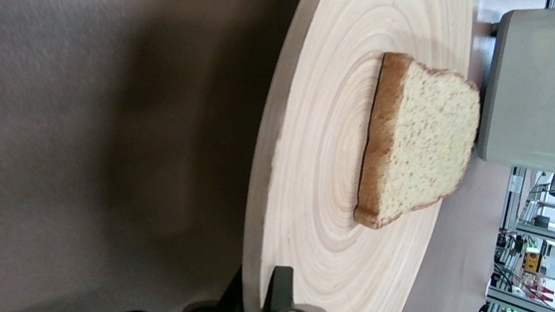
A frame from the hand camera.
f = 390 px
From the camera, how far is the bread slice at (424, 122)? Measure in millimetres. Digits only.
291

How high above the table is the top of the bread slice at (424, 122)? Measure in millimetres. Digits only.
48

